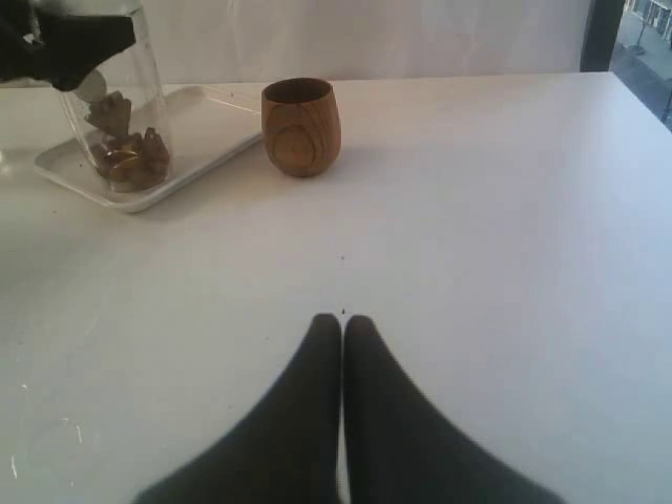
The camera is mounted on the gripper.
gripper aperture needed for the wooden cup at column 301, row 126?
The wooden cup at column 301, row 126: about 0.071 meters.
